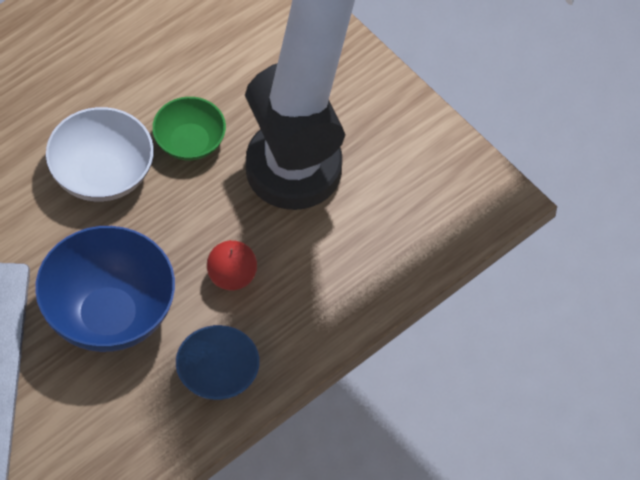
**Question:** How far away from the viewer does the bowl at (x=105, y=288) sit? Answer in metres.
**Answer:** 3.26

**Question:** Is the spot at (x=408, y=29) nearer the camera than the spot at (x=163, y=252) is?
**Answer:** No

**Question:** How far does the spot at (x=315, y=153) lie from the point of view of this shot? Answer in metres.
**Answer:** 3.25

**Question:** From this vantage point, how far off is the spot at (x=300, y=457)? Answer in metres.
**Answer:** 4.01

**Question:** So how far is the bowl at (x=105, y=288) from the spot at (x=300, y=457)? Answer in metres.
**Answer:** 0.84

